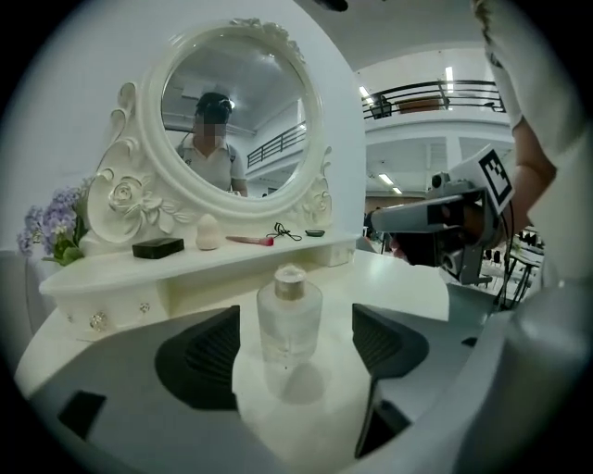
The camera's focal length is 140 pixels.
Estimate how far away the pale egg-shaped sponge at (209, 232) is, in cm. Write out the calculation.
Real size: about 3.7 cm
Endpoints: (196, 232), (220, 232)
Apparent size = 220 - 196 = 24 px
Distance from the camera = focal length * real size / apparent size = 140 * 3.7 / 24 = 21.6 cm
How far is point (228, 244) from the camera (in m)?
0.249
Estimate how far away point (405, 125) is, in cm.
170.2
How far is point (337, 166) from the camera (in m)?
0.550
